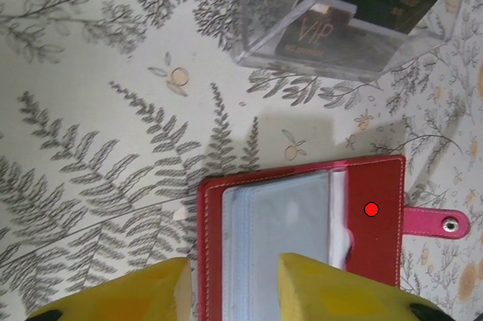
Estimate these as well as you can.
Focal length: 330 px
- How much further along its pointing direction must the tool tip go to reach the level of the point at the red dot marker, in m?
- 0.104m.
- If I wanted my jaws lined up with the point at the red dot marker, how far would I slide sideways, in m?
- Right: 0.088m.
